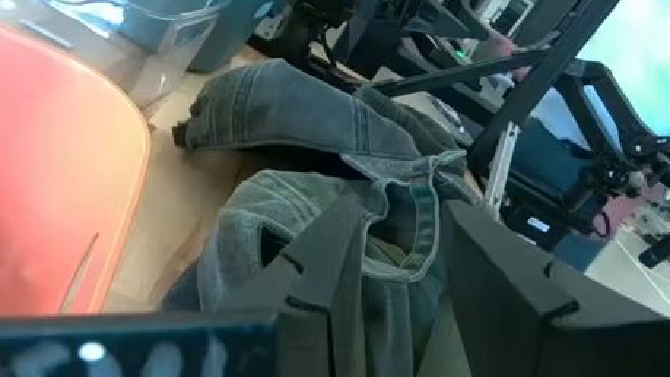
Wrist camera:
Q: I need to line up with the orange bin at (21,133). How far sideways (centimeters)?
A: 15.4 cm to the left
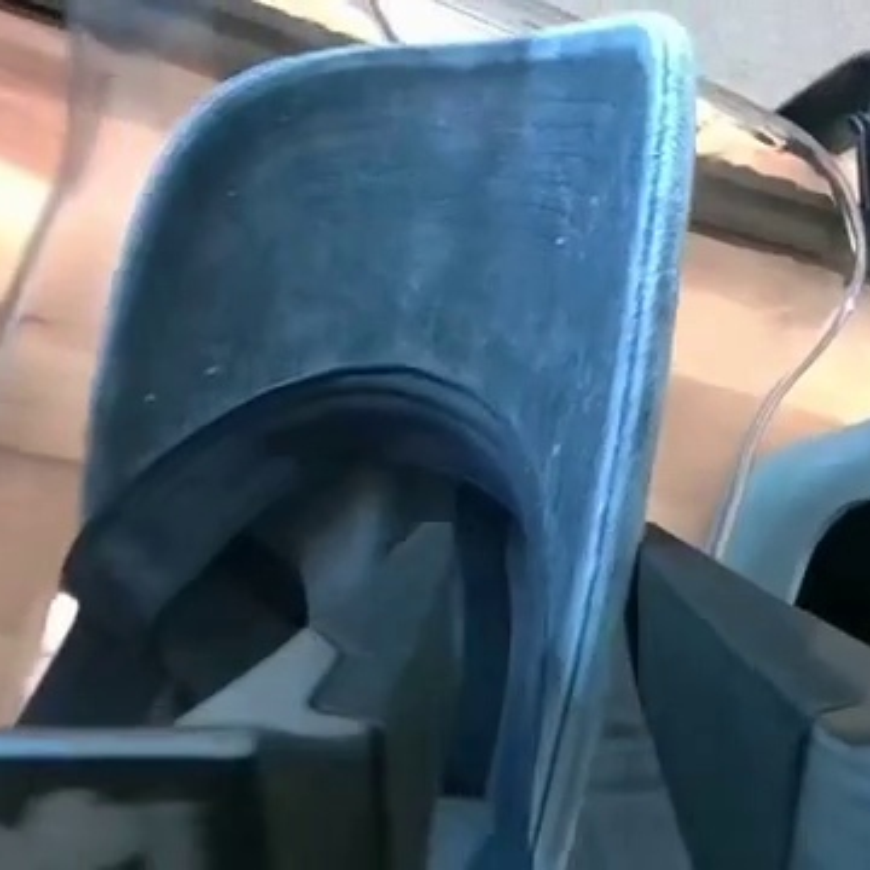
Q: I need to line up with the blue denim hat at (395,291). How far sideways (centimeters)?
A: 2.6 cm to the left
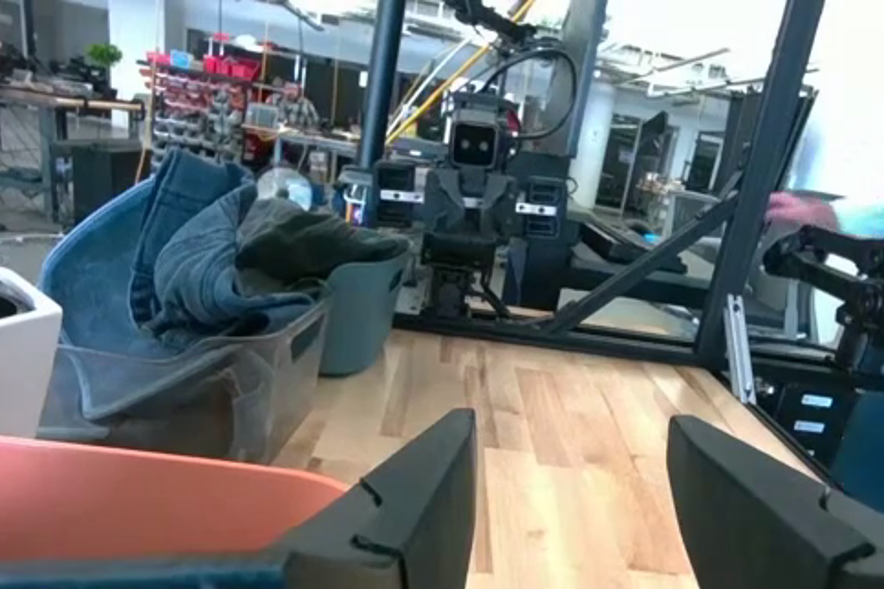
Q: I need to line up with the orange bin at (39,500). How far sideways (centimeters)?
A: 18.4 cm to the left
